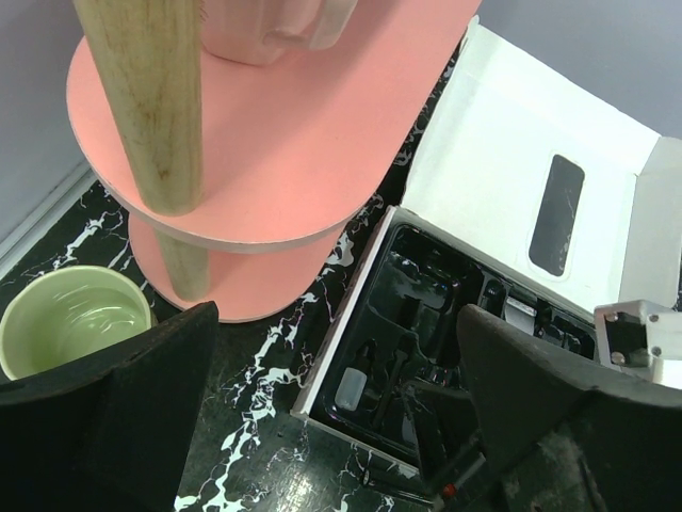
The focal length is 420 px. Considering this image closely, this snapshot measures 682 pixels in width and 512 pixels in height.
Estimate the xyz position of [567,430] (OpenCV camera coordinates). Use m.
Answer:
(0.043, 0.032, 0.078)

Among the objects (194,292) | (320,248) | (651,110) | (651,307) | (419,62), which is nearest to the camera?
(651,307)

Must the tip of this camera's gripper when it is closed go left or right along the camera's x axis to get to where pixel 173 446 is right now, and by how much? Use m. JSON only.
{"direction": "left", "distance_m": 0.043}

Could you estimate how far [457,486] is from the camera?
0.224 metres

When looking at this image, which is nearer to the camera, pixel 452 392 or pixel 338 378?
pixel 452 392

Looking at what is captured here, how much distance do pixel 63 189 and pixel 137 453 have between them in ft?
1.217

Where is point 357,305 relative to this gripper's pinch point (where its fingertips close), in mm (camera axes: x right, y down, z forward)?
(15, 20, 211)

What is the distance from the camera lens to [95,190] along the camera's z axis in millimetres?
385

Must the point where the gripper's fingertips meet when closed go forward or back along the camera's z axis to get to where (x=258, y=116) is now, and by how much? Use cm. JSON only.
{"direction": "forward", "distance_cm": 8.1}

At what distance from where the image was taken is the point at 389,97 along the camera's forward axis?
26.4 centimetres

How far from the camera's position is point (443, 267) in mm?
429

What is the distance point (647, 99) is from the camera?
1.884 ft

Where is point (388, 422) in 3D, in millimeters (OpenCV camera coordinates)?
(37, 132, 336)

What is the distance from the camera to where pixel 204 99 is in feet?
0.735

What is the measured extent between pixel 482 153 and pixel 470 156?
0.65 inches

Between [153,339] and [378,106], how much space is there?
20.5cm

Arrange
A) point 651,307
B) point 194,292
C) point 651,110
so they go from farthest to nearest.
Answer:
point 651,110, point 194,292, point 651,307

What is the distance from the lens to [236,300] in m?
0.359

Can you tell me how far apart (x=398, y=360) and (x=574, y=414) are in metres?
0.287

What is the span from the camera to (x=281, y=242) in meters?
0.211

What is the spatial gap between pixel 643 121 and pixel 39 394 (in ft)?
2.485

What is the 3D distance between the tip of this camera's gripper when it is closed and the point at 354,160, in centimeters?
11.8

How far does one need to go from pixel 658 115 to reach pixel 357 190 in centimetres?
58.9

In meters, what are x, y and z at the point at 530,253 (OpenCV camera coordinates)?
(0.192, -0.007, 0.424)

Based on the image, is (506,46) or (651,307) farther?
(506,46)

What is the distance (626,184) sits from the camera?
49.7cm

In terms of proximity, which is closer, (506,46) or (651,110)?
(506,46)
